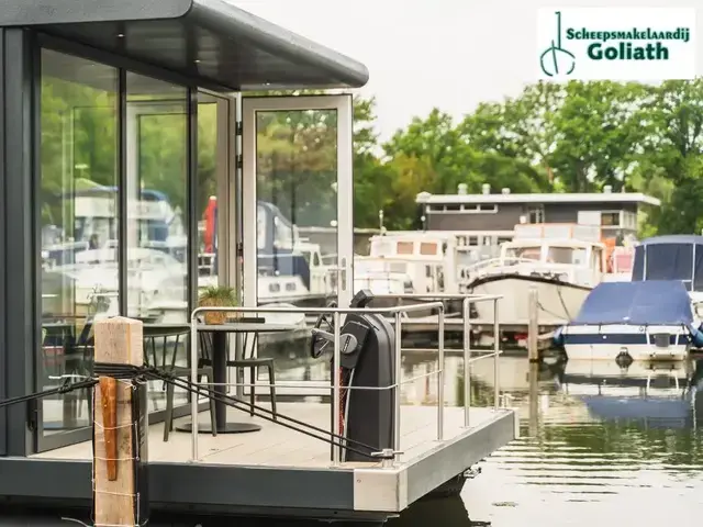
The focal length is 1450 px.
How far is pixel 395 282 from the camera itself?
123 feet

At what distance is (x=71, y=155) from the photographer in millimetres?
9500

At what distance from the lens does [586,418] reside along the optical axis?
59.8 feet

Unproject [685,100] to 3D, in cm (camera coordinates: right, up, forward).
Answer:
(1569, 765, 6781)

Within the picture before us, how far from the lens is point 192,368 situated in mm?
8312

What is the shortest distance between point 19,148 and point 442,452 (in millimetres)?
3195

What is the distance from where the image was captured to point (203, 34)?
9211 millimetres

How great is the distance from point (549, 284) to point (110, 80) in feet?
85.4

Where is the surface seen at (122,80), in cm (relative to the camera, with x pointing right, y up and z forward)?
(-160, 128, 1009)

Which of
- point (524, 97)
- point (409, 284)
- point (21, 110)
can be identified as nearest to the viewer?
point (21, 110)

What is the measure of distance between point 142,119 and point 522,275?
81.0 ft

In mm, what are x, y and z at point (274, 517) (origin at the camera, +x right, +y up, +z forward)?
(-460, -1511, 8594)

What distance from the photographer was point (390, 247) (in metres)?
42.0

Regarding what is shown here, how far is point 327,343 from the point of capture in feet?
29.2

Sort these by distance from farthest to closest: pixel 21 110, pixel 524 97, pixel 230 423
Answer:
pixel 524 97 → pixel 230 423 → pixel 21 110

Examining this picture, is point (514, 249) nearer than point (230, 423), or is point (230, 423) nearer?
point (230, 423)

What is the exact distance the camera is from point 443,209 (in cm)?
5238

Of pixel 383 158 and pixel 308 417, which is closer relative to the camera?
pixel 308 417

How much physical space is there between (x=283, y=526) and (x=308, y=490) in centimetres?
78

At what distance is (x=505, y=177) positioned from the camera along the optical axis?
230 feet

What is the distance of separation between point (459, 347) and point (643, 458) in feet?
55.9

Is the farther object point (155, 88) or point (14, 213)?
point (155, 88)

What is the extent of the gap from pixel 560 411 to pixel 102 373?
12.0 metres
